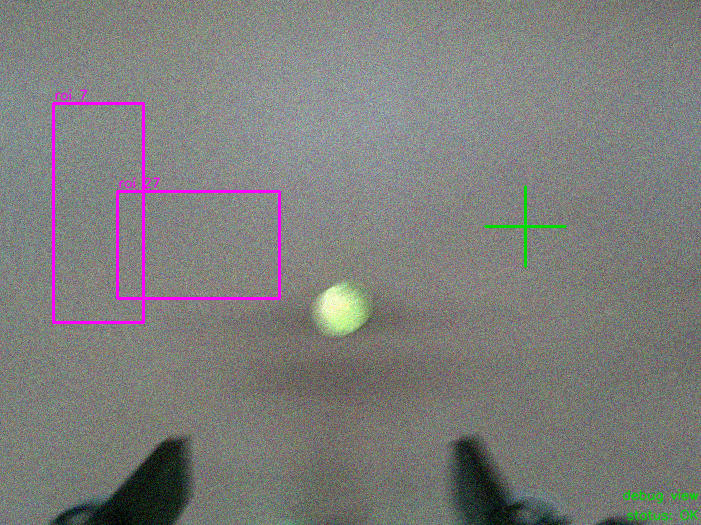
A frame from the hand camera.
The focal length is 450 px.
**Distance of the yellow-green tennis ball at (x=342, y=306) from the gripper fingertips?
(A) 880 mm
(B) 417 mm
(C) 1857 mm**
B

